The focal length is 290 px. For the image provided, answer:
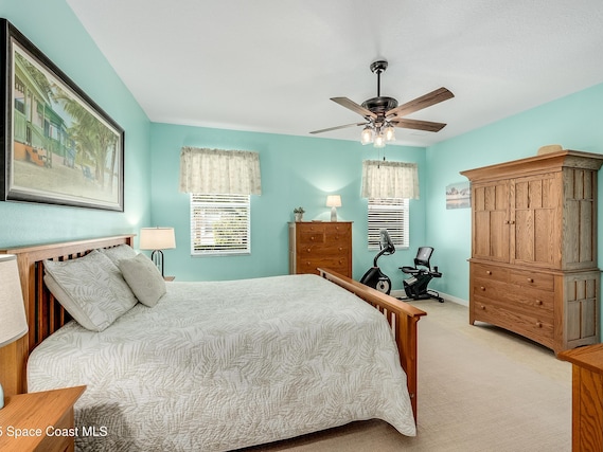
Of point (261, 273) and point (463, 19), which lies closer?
point (463, 19)

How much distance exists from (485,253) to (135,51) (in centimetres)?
438

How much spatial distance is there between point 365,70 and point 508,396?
3.01 meters

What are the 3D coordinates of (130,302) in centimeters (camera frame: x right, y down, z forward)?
(-116, 52, 198)

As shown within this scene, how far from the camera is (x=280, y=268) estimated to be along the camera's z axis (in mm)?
4732

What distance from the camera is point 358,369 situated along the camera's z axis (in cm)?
176

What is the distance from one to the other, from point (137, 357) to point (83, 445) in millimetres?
447

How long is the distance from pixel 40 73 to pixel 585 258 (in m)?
4.78

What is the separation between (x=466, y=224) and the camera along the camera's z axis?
184 inches

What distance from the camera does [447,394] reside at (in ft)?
7.45

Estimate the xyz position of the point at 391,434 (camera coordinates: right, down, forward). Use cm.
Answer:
(57, 133, 184)

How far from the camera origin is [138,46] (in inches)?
94.3

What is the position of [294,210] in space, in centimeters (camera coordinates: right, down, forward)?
(-12, -26, 478)

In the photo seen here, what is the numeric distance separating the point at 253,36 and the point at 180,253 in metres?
3.16

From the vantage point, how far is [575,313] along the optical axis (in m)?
2.93

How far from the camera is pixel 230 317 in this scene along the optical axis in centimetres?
184

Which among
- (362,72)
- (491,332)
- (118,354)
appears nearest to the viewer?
(118,354)

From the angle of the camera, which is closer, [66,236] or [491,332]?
[66,236]

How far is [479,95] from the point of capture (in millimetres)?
3302

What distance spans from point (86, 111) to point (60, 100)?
368 mm

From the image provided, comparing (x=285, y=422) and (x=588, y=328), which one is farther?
(x=588, y=328)

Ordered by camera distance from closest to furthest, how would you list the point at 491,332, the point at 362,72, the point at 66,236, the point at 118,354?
the point at 118,354 < the point at 66,236 < the point at 362,72 < the point at 491,332

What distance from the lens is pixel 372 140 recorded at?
2743mm
